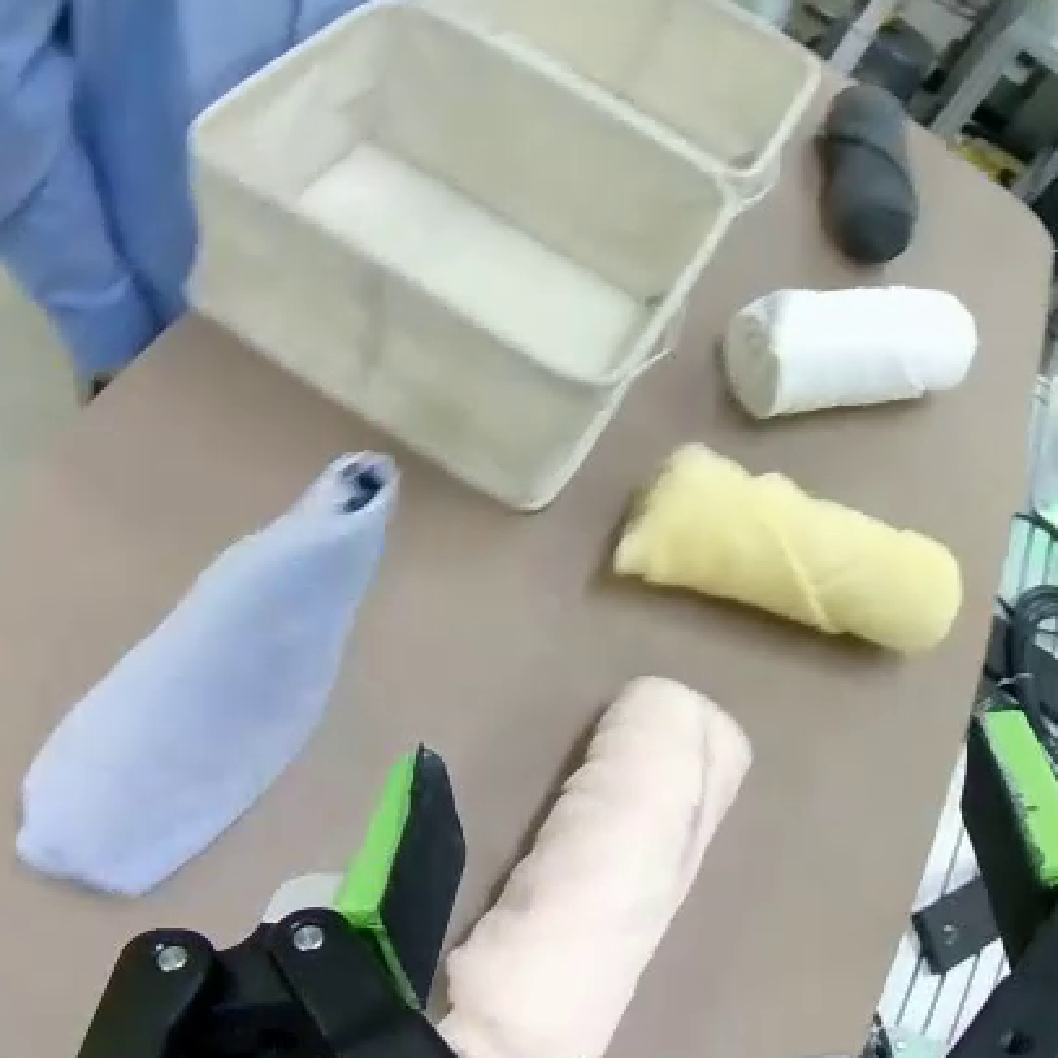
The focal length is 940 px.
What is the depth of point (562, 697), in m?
0.53
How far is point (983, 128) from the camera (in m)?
2.50
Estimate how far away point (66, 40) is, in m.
0.52
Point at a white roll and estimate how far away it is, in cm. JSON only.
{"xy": [859, 344], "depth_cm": 66.5}
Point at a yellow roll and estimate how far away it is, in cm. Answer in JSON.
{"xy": [721, 531], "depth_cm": 54.2}
